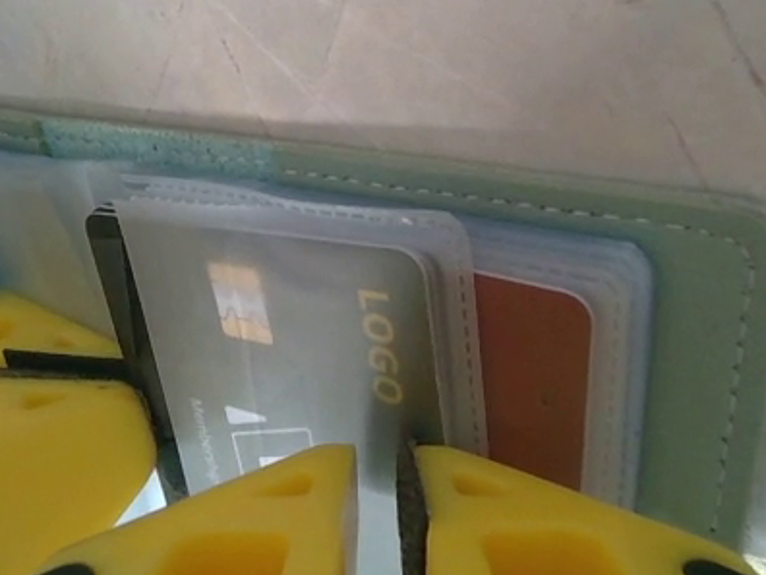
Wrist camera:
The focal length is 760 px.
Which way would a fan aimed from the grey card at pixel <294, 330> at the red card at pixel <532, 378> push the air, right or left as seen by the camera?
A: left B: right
B: right
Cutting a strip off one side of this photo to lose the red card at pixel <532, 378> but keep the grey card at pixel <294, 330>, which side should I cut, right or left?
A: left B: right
B: right
